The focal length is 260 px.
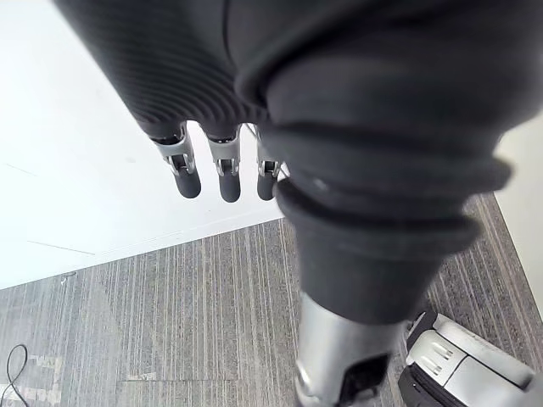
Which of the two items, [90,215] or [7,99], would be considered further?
[90,215]

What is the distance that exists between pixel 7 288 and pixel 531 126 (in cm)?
156.4

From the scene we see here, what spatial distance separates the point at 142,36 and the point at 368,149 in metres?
0.06

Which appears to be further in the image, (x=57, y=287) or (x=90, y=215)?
(x=57, y=287)

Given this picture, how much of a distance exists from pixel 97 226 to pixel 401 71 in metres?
0.77

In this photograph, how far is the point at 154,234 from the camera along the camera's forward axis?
2.302 feet

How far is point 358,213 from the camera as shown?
0.232 ft

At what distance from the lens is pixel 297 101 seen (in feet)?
0.21

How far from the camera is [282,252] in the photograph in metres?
0.61

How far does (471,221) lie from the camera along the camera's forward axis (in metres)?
0.07

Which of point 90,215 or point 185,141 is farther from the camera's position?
point 90,215

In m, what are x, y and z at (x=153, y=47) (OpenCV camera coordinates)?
(-0.033, -0.043, 0.068)

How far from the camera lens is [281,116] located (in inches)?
2.76

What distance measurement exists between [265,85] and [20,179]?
0.63 meters

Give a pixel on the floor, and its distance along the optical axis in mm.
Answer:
[170, 314], 683 mm

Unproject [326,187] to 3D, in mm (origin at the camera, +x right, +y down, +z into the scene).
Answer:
(13, -6, 71)

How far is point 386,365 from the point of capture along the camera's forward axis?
3.75 inches

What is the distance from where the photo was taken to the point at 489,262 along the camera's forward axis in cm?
52.4
